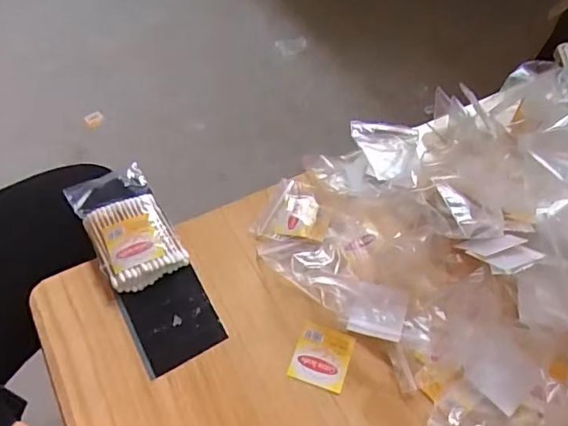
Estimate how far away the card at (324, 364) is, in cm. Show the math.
Edges: (332, 329), (312, 385)
Real span: about 4.2 cm
Apparent span = sqrt((332 - 312)^2 + (385 - 329)^2) = 59 px
Focal length: about 510 px
Depth = focal length * real span / apparent span = 510 * 4.2 / 59 = 36.3 cm
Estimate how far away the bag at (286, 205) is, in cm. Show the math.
Edges: (254, 223), (328, 223)
Real span: about 6.4 cm
Apparent span = 328 - 254 = 74 px
Depth = focal length * real span / apparent span = 510 * 6.4 / 74 = 44.1 cm
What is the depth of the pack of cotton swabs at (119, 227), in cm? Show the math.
Edges: (96, 178), (152, 284)
Real span: about 9.8 cm
Apparent span = sqrt((152 - 96)^2 + (284 - 178)^2) = 120 px
Depth = focal length * real span / apparent span = 510 * 9.8 / 120 = 41.6 cm
